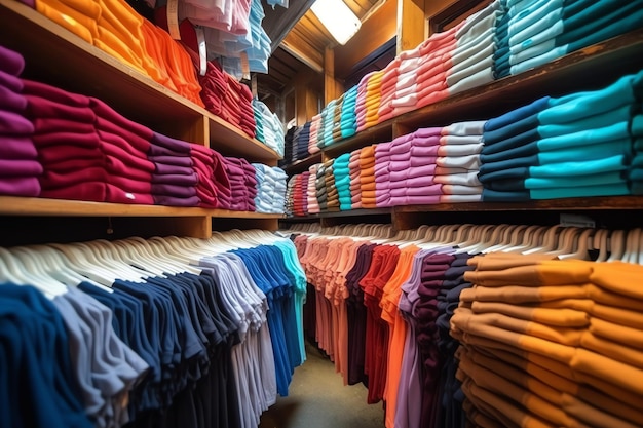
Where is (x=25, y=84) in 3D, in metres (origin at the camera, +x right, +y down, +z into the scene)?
(-0.63, -0.28, 0.54)

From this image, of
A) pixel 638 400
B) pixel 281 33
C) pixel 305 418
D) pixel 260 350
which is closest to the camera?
pixel 638 400

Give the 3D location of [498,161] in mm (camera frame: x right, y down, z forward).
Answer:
(738, -218, 1057)

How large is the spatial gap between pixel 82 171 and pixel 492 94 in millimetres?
1543

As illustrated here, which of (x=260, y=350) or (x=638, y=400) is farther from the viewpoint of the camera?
(x=260, y=350)

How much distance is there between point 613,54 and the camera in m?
0.83

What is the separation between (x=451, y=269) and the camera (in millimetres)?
875

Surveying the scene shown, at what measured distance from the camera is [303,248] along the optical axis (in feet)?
6.58

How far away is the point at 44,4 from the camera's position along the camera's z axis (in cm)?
58

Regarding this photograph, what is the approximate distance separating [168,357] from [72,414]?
0.18 m

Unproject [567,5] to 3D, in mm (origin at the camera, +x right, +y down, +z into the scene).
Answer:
(855, -725, 881)

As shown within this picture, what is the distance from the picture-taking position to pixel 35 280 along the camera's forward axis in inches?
20.4

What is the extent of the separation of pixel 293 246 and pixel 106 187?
974 mm

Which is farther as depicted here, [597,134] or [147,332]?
[597,134]

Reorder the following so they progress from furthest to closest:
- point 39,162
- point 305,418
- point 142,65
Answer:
point 305,418, point 142,65, point 39,162

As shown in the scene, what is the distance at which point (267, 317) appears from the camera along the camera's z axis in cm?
124

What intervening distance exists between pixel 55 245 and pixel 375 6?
8.86ft

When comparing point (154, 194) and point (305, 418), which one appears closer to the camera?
point (154, 194)

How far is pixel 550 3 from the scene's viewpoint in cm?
92

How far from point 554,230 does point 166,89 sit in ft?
5.07

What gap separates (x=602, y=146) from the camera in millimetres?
781

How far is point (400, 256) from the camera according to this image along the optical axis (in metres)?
1.15

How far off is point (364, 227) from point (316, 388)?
4.10 feet
